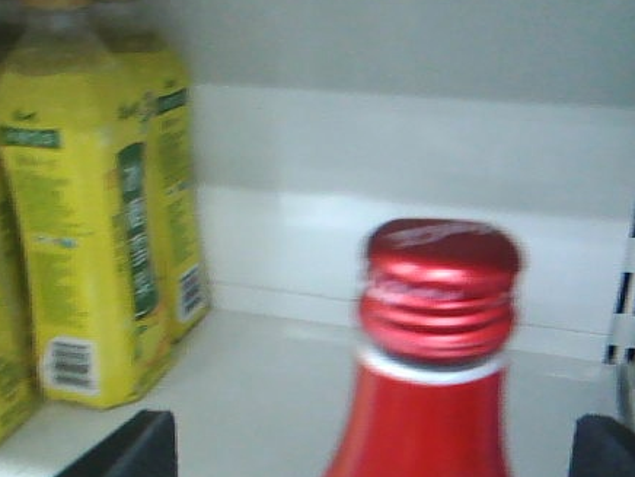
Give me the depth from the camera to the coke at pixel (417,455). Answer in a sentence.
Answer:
It's roughly 4.9 inches from the lens.
